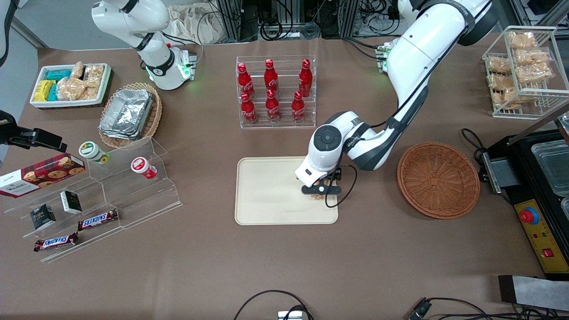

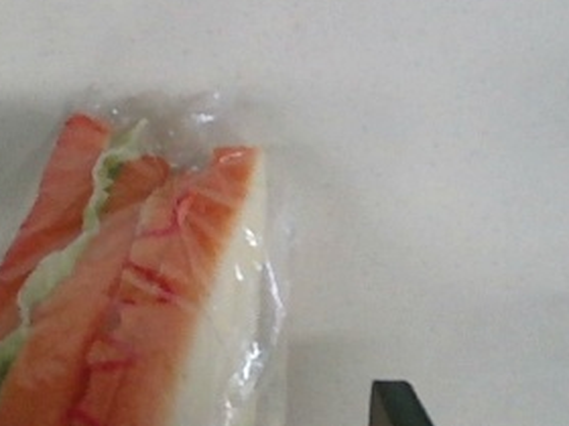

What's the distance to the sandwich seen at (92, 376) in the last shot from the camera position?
That's 0.140 meters.
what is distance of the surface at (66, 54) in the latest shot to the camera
That's 0.195 meters.
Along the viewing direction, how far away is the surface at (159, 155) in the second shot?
I'd estimate 0.204 meters.
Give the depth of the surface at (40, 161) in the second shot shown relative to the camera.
Roughly 0.201 meters from the viewpoint.
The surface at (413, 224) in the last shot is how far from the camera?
Its depth is about 0.217 meters.
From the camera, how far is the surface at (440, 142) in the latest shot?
The camera is 0.212 meters from the surface at (440, 142) in the latest shot.
